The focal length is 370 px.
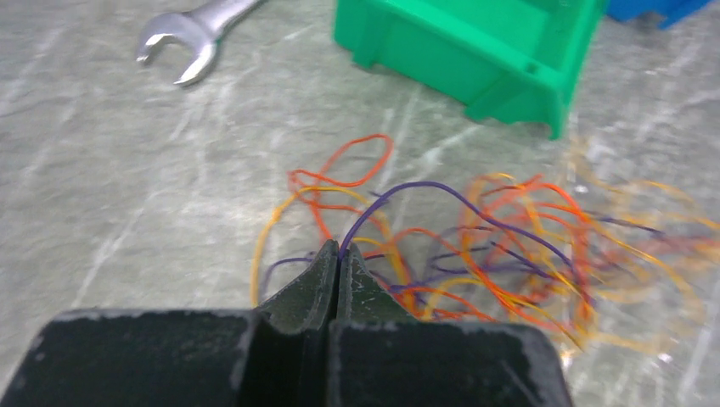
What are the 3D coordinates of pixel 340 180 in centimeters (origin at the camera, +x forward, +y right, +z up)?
(25.5, -1.3, 1.8)

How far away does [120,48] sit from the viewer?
0.795 ft

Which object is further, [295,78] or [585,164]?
[585,164]

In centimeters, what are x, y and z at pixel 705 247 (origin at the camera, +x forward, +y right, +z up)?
(29.0, 27.8, -3.3)

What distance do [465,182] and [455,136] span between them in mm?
35

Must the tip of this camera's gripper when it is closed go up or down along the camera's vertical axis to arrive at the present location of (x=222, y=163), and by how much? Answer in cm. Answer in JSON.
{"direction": "up", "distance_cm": 4.6}

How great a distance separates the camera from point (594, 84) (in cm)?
29.1

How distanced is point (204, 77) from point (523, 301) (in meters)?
0.27

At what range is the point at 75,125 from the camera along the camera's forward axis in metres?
0.23

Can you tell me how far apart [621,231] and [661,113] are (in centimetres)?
10.8

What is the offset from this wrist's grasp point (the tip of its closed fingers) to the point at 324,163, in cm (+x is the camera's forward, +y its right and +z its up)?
(10.5, -1.8, 4.7)

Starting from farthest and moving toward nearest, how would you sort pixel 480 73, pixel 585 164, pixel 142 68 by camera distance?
pixel 585 164, pixel 142 68, pixel 480 73

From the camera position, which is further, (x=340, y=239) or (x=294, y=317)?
(x=340, y=239)

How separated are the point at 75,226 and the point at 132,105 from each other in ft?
0.28

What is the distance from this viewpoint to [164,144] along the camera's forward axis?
0.24 metres

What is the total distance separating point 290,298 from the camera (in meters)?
0.09

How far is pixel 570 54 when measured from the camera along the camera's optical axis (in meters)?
0.24

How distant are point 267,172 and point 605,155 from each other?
260 mm

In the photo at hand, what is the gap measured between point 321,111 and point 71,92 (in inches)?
6.38

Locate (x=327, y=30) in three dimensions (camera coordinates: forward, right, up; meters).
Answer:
(0.264, -0.023, 0.127)

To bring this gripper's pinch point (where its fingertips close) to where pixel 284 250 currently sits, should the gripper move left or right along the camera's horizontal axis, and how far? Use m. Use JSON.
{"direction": "left", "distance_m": 0.044}

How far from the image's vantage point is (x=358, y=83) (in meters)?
0.26

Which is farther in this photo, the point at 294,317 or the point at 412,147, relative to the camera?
the point at 412,147

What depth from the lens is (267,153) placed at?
249 millimetres

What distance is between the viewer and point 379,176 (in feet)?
0.85

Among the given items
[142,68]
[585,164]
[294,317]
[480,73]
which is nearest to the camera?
[294,317]

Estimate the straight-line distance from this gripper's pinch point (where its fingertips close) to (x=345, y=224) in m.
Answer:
0.10
